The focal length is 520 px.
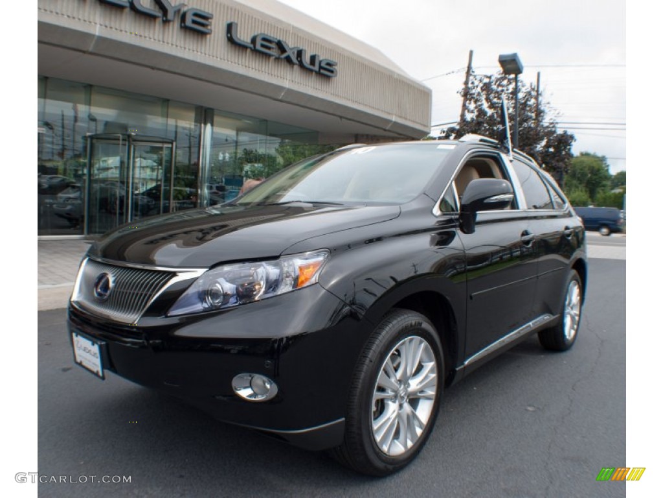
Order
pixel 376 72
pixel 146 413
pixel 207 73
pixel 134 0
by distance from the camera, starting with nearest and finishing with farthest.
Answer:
1. pixel 146 413
2. pixel 134 0
3. pixel 207 73
4. pixel 376 72

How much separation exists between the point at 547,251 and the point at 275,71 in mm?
9062

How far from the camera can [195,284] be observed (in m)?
2.14

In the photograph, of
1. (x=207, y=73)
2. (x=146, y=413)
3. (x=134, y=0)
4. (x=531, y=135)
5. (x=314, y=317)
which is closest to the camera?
(x=314, y=317)

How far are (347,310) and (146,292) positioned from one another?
0.87m

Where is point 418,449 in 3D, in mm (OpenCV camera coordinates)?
(435, 1000, 2598)

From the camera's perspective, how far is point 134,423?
2918 mm

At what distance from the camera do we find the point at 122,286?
7.73 feet

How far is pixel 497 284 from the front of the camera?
126 inches

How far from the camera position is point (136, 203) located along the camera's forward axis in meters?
13.4

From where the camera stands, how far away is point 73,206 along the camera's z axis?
12555mm

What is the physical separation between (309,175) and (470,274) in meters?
1.38

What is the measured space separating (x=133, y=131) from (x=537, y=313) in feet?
39.3

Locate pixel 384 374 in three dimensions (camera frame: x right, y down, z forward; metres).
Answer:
(0.24, 0.57, 2.37)

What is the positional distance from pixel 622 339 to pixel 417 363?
369 centimetres

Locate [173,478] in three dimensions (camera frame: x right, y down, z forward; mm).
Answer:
(-719, 1043, 2365)

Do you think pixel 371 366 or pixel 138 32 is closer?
pixel 371 366

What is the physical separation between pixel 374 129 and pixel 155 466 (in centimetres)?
1443

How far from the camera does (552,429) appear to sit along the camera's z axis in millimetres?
3066

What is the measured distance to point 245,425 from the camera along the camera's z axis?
209cm

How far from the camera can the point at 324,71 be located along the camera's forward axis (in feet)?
41.6

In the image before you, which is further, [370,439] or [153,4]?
[153,4]

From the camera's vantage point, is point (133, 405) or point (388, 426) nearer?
point (388, 426)
